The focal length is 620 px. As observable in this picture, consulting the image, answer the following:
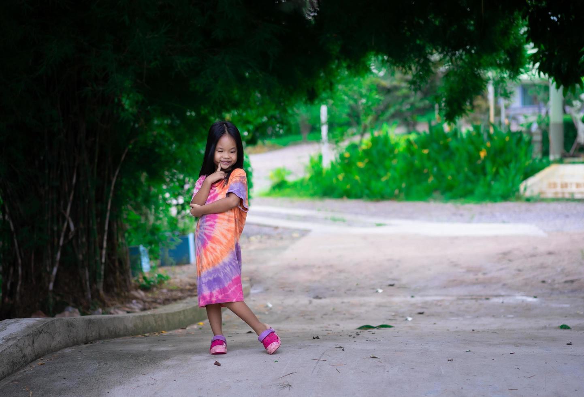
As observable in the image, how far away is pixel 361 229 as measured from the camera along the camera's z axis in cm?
1311

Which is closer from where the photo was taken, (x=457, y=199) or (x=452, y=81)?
(x=452, y=81)

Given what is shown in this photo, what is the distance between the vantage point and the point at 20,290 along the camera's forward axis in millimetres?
6031

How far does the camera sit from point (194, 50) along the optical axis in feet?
16.6

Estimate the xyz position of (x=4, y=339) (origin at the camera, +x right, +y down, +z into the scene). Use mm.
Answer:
(-1584, 777, 3436)

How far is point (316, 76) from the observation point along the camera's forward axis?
264 inches

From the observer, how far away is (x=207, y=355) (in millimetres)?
3674

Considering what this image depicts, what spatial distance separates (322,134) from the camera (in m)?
22.8

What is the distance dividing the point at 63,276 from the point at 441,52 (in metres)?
4.25

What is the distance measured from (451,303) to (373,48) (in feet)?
10.2

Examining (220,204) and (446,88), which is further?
(446,88)

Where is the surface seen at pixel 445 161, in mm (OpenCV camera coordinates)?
(4738, -1130, 19234)

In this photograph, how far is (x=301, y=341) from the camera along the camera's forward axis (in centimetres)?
425

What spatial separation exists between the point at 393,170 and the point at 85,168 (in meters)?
14.8

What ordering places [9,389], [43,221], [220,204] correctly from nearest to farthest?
[9,389], [220,204], [43,221]

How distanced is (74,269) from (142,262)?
279 centimetres

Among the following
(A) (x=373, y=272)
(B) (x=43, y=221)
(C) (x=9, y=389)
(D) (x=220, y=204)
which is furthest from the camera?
(A) (x=373, y=272)

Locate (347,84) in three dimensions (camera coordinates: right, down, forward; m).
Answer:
(0.78, -1.59, 8.70)

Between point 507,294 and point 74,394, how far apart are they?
5673 millimetres

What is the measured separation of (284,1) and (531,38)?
2129 millimetres

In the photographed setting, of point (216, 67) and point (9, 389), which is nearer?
point (9, 389)

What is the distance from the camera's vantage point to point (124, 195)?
671cm

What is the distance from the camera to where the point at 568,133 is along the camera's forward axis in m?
28.8
